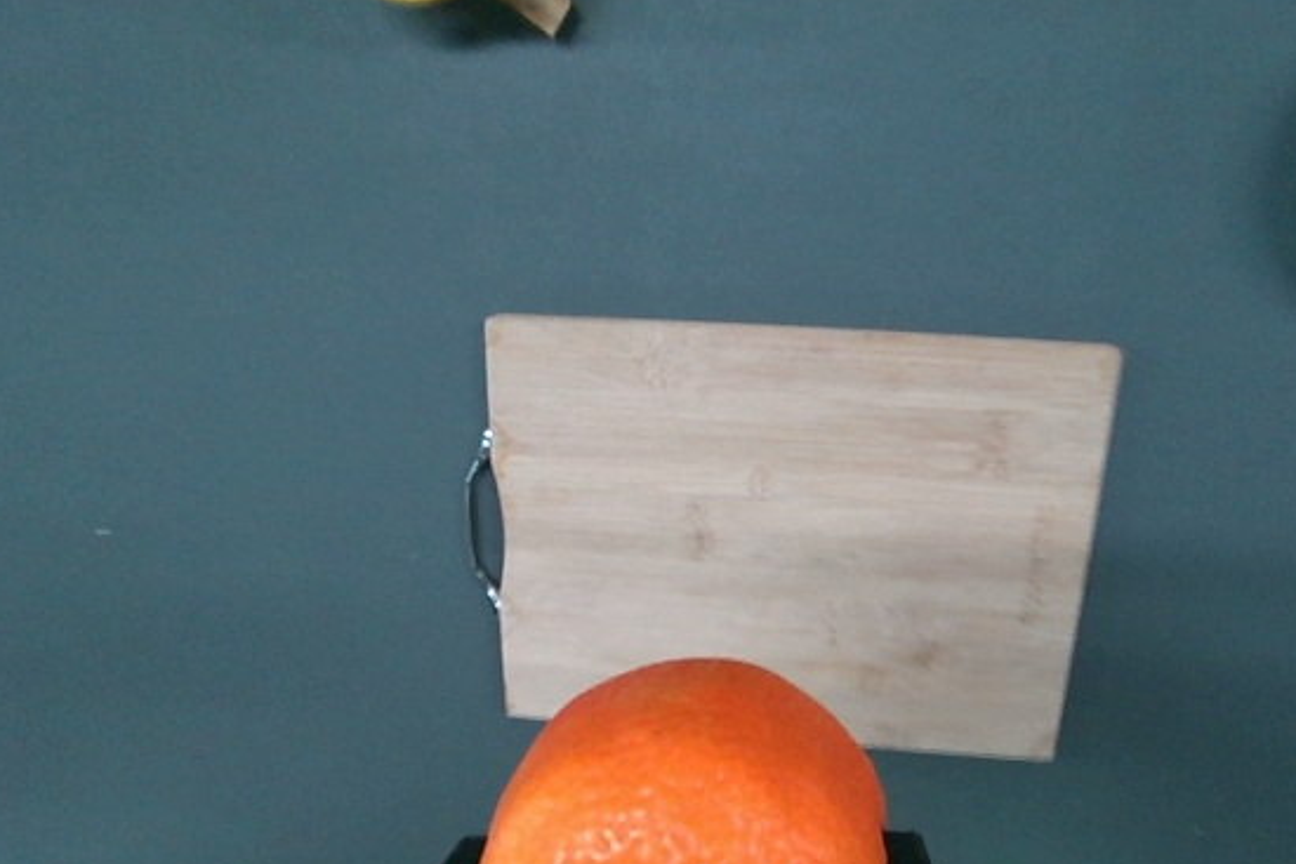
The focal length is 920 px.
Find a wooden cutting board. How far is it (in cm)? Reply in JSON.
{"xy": [854, 512], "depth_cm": 49.8}
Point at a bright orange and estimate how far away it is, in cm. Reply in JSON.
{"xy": [691, 815], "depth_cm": 12.4}
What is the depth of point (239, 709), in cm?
58.8
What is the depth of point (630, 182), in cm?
46.5
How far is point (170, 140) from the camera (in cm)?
47.9
